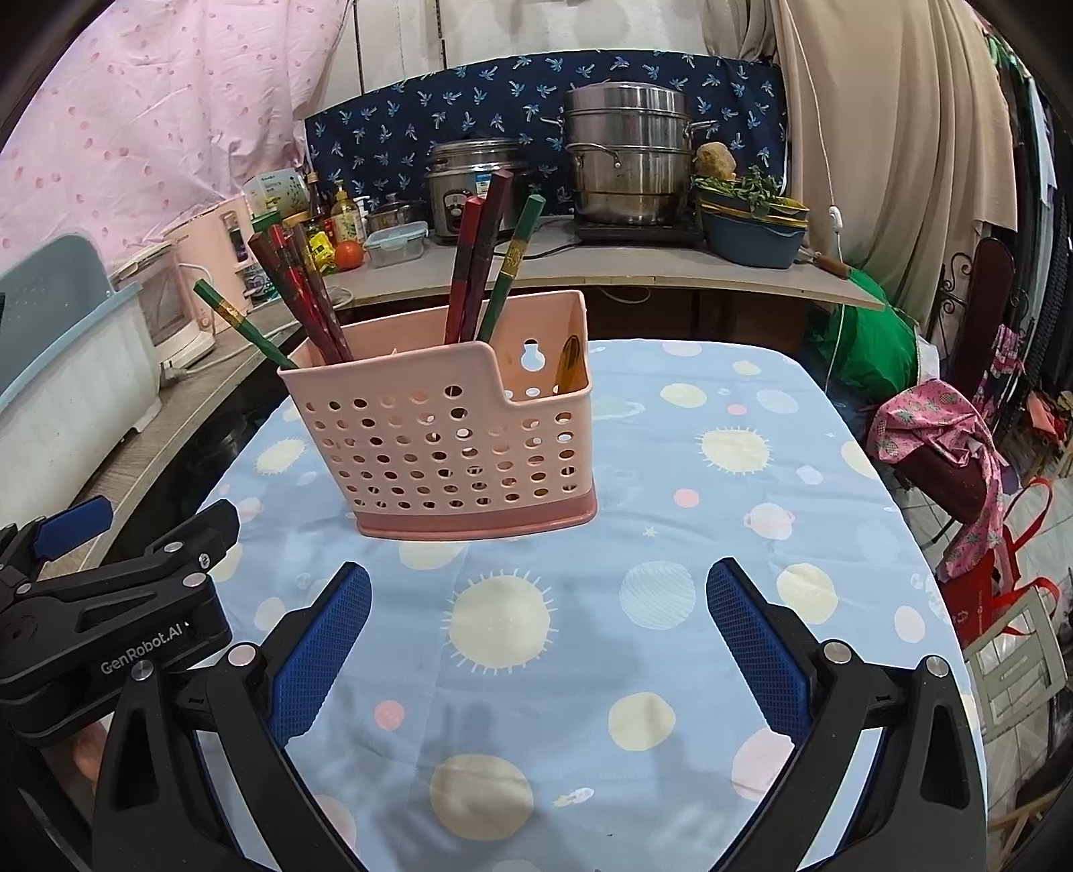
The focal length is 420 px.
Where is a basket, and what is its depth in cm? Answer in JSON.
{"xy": [437, 440], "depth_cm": 23.8}
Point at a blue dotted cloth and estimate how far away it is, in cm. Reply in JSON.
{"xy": [545, 700], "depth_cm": 19.5}
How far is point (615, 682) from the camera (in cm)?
19.9
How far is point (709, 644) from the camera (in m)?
0.205
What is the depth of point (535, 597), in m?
0.245
